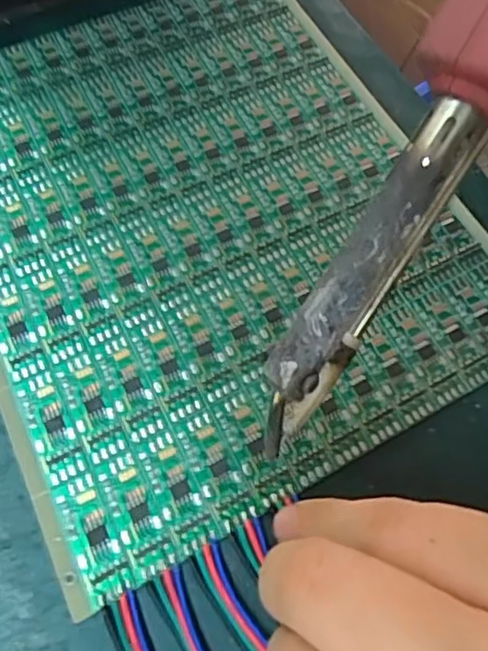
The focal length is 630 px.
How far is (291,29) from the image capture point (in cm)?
25.1

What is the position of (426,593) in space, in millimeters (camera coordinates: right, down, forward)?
(33, 47, 121)

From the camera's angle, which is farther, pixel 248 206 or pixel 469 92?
pixel 248 206

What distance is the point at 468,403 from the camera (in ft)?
0.65

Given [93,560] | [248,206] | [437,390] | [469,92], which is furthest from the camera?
[248,206]

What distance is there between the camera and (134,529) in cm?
17.9

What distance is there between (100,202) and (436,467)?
0.446 ft

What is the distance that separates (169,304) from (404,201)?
3.41 inches

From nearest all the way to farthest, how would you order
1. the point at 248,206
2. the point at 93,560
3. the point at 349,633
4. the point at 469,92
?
the point at 349,633 < the point at 469,92 < the point at 93,560 < the point at 248,206

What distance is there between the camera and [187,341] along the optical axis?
19.9 centimetres

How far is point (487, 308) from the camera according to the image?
208 millimetres

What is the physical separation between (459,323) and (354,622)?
112 millimetres

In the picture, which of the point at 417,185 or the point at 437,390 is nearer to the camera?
the point at 417,185

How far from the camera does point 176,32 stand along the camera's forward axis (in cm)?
24.5

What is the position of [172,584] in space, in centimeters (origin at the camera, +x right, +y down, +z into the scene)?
(-1.8, 6.5, 17.4)

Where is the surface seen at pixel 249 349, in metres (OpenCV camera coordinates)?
(0.002, 0.007, 0.199)

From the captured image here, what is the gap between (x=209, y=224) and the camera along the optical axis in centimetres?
21.5

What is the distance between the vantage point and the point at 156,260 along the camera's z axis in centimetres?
20.9

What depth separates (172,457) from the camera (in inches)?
7.33

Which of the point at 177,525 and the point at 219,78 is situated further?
the point at 219,78

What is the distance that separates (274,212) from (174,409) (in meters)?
0.08

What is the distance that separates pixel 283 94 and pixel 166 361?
11.6 cm

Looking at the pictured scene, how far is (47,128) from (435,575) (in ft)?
0.62
